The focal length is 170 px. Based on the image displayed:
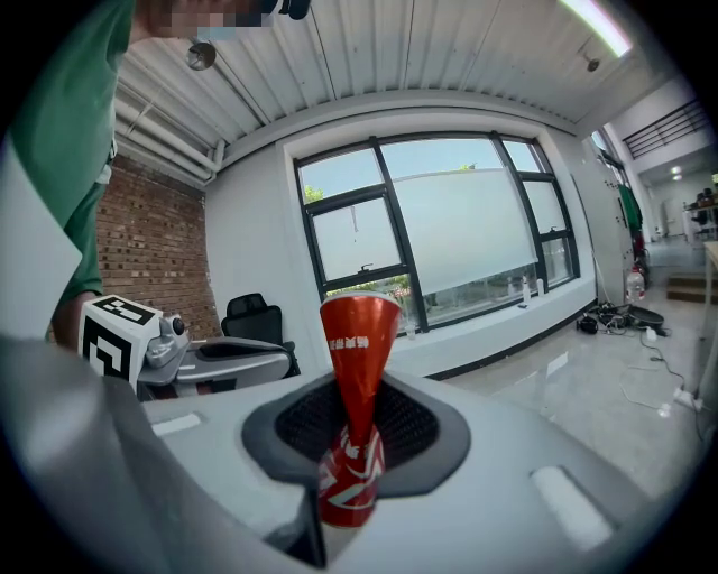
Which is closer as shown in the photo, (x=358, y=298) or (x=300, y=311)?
(x=358, y=298)

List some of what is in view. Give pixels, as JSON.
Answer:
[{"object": "can", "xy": [356, 369]}]

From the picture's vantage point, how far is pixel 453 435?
0.052 m

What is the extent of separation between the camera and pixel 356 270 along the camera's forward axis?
5.491 ft

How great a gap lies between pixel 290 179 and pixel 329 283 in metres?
1.112

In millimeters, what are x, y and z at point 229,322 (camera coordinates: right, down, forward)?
(-1084, 283, 1194)

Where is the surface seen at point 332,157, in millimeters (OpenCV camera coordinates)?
(-309, -1506, 1649)

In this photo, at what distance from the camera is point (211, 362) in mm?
117

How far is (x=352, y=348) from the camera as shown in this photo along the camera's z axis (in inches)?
3.62

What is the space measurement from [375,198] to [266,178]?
1131 mm

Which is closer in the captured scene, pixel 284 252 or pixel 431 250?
pixel 284 252

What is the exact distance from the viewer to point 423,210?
5.246 ft

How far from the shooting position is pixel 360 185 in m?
1.637

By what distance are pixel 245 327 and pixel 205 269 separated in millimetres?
920

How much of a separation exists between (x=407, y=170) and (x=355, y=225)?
0.877 metres

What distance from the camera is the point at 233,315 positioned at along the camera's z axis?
3.956 ft

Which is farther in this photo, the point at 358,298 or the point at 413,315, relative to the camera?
the point at 413,315

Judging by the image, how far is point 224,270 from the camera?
1.482m
